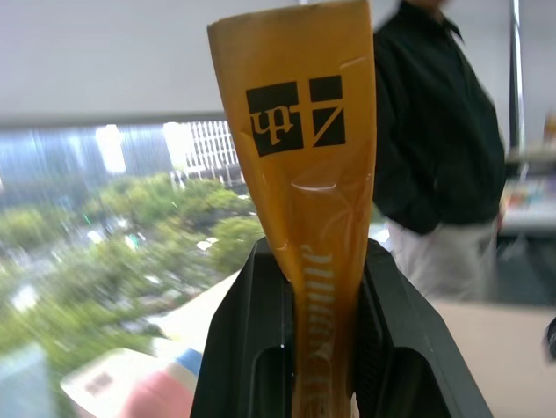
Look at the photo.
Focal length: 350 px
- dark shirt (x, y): (437, 130)
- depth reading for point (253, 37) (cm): 6
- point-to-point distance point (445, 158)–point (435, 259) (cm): 28
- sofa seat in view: no
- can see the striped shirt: no
